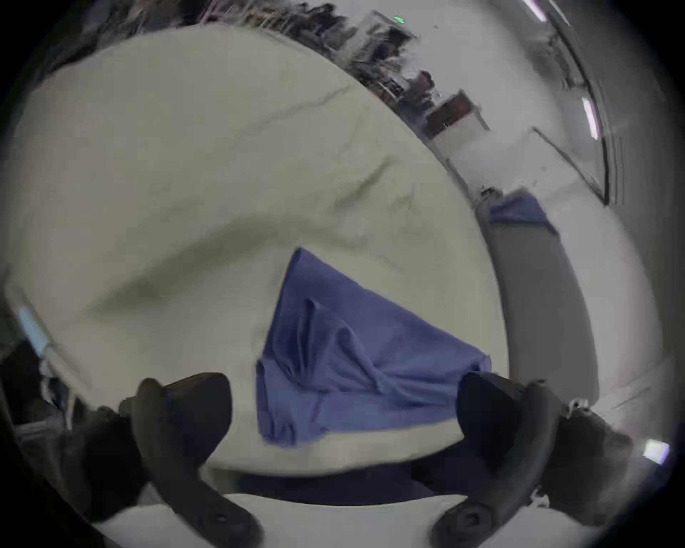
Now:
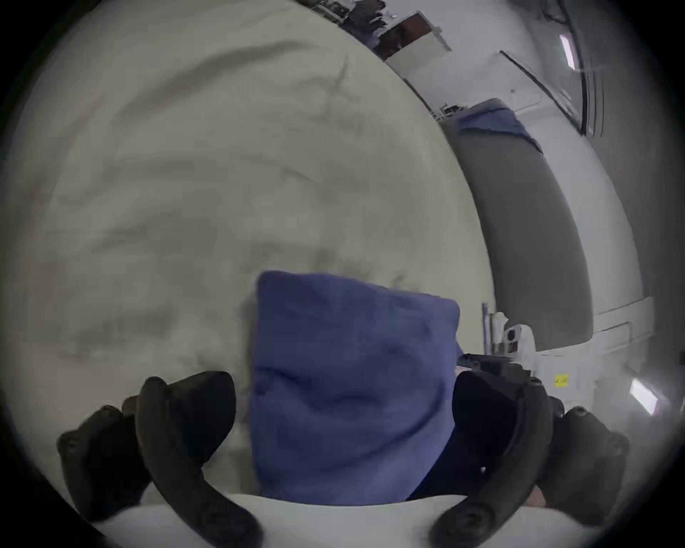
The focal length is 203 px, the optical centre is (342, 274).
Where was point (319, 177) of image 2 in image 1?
[408, 271]
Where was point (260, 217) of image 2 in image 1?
[390, 285]
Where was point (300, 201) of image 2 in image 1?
[402, 281]
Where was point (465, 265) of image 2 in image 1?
[480, 334]
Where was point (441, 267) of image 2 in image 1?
[462, 330]
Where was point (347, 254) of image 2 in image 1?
[417, 309]
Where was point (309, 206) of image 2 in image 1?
[404, 284]
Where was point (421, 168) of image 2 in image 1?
[455, 263]
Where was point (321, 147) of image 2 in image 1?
[408, 253]
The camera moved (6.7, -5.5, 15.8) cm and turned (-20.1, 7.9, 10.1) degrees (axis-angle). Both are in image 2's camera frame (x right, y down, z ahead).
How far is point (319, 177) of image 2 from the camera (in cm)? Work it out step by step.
In image 1: (408, 271)
Lens distortion: too large to triangulate
Depth by eye ≈ 14.2 cm
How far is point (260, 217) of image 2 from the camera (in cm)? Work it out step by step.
In image 1: (390, 285)
Lens distortion: too large to triangulate
Depth by eye ≈ 10.6 cm
